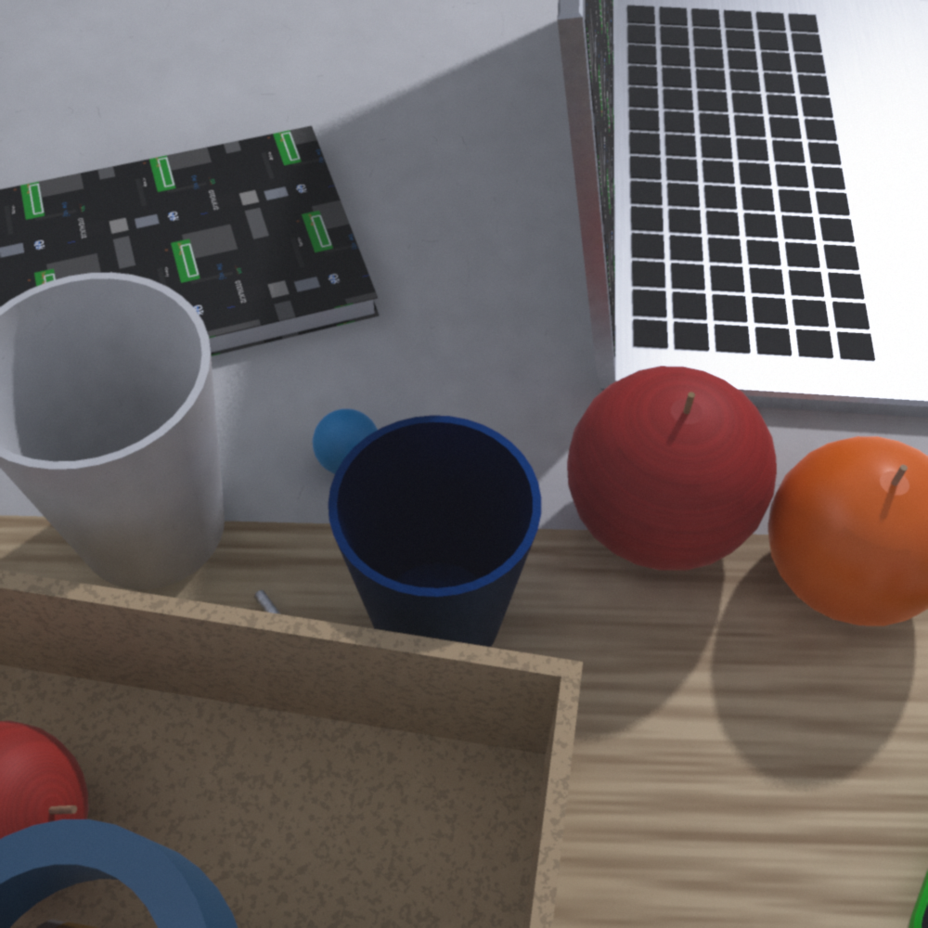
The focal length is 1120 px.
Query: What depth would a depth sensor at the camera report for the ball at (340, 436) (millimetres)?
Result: 470 millimetres
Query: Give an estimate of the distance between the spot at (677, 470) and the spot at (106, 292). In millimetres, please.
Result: 220 millimetres
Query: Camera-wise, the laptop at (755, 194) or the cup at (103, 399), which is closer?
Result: The cup
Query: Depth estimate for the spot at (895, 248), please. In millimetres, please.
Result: 557 millimetres
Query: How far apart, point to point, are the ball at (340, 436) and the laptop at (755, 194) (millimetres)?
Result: 261 millimetres
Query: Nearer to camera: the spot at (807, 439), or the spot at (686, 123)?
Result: The spot at (807, 439)
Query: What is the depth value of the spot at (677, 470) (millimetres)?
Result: 409 millimetres
